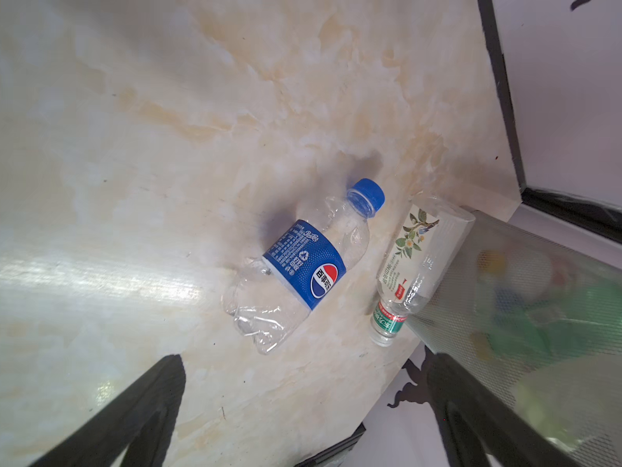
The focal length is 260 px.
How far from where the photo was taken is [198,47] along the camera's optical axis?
0.132 m

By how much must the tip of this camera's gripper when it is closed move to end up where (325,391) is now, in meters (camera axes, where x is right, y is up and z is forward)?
(0.029, -0.211, 0.374)

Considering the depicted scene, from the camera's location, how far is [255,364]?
305 mm

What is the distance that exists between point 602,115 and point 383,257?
336mm

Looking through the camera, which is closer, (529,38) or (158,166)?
(158,166)

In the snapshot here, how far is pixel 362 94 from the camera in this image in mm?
207

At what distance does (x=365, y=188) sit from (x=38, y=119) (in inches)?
8.18

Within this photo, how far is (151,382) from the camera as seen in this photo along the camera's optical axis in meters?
0.077

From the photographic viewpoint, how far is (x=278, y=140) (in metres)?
0.184

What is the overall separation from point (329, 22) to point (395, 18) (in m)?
0.061

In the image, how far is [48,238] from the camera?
13.5cm

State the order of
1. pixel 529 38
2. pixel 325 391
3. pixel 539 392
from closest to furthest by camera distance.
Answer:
1. pixel 539 392
2. pixel 529 38
3. pixel 325 391

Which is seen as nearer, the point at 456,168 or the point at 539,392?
the point at 539,392

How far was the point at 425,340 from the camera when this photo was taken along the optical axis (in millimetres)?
413

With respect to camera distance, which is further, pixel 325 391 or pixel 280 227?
pixel 325 391

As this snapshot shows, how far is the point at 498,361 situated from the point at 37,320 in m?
0.422

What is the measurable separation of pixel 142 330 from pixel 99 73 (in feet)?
0.534

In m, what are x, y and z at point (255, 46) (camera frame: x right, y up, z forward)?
(-0.032, 0.102, 0.147)

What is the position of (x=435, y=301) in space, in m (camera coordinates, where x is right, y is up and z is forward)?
(0.172, -0.087, 0.369)

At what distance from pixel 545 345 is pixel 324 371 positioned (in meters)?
0.280

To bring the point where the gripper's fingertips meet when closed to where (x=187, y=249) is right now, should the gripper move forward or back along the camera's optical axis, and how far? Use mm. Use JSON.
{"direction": "forward", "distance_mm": 89}

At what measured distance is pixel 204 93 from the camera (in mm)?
144

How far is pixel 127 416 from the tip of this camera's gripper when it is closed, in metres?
0.053

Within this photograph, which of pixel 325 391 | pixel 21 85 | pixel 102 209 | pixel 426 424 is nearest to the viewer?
pixel 21 85

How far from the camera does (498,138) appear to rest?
382mm

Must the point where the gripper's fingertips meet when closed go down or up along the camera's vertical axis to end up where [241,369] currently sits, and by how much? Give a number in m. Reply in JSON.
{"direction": "down", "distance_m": 0.094}

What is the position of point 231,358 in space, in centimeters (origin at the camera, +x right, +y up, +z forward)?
(-8.3, -12.1, 27.3)
